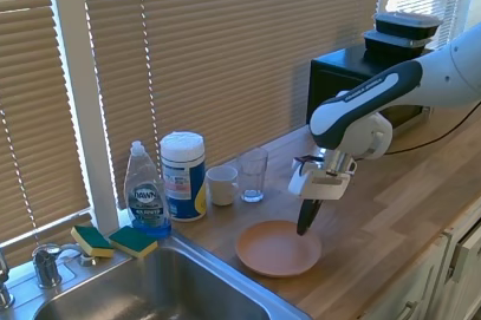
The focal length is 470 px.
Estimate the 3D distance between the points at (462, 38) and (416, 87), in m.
0.10
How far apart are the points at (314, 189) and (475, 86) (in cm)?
40.0
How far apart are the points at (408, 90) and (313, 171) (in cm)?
28.7
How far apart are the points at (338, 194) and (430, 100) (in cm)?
38.8
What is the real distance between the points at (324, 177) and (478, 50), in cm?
42.9
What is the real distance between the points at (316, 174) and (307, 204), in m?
0.09
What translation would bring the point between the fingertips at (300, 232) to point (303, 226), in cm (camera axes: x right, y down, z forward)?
0.3, -1.5, -1.6
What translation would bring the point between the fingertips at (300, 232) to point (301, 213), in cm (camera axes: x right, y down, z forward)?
0.0, -4.6, -1.9
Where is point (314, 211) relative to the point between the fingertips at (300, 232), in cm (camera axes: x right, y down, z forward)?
3.1, -4.9, -1.5
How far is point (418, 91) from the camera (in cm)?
79.7
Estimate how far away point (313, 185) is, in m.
1.05
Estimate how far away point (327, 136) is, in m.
0.92
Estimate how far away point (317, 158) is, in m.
1.04
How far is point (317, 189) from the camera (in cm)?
107.2
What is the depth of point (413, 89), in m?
0.80
